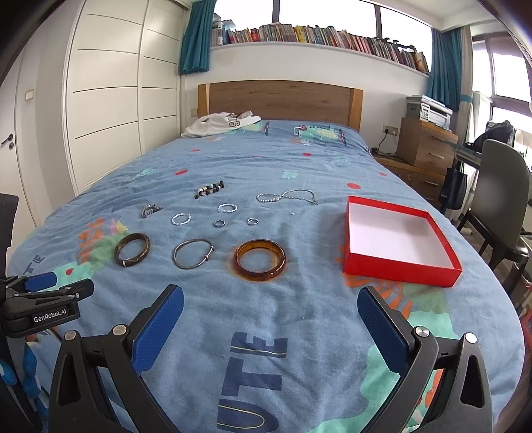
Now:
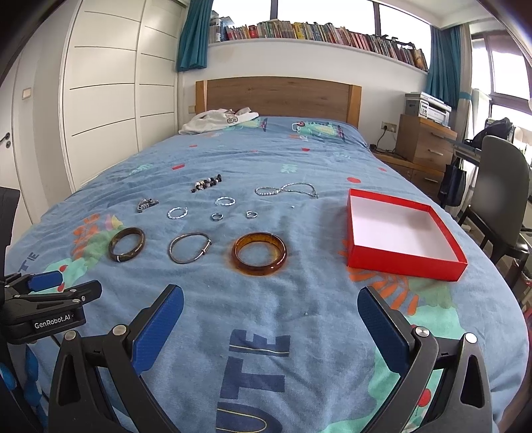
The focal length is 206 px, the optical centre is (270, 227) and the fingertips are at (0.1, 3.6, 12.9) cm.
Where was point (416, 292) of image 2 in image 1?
[410, 298]
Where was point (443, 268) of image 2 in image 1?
[438, 275]
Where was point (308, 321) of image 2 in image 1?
[304, 325]
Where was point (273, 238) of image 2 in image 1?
[273, 245]
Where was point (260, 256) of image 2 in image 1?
[261, 262]
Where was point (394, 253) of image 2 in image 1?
[389, 261]
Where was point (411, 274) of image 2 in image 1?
[406, 280]
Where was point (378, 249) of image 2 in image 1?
[373, 256]
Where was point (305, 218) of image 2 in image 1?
[304, 225]
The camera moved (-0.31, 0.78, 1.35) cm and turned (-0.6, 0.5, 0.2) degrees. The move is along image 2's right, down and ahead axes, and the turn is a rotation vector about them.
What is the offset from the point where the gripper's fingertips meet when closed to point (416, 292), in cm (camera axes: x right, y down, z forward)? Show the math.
Match in image 1: (410, 298)
Lens distortion: too large to triangulate
Depth by eye ~ 21.6 cm
Right of the camera ~ 19.7 cm
Down from the camera ~ 8.9 cm
Offset = (right, down, depth) - fingertips = (19.7, 8.9, 21.6) - (0.1, 3.6, 12.9) = (19.6, 5.3, 8.7) cm
Between the fingers? no
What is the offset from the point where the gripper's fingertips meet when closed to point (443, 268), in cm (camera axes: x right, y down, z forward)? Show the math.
Match in image 1: (438, 275)
Lens distortion: too large to triangulate
Depth by eye ~ 21.5 cm
Right of the camera ~ 25.2 cm
Down from the camera ~ 6.1 cm
Offset = (right, down, depth) - fingertips = (25.2, 6.1, 21.5) - (0.1, 3.6, 12.9) = (25.1, 2.5, 8.6) cm
Between the fingers? no
